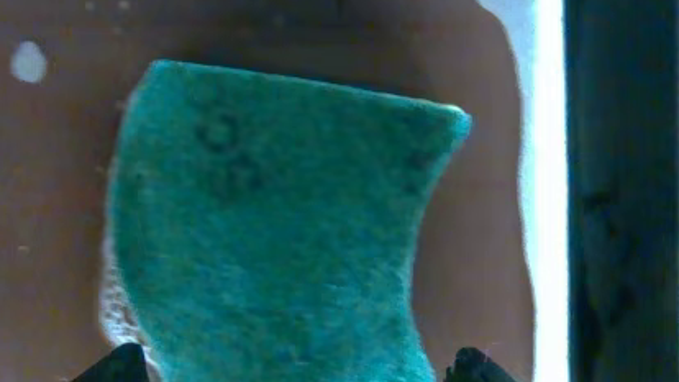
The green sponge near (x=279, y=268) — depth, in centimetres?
10.7 centimetres
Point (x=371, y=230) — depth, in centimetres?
11.1 centimetres
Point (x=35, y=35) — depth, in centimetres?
11.6 centimetres
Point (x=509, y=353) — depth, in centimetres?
13.4 centimetres
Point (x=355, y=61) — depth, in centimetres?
12.7 centimetres
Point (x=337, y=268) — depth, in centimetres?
10.9 centimetres
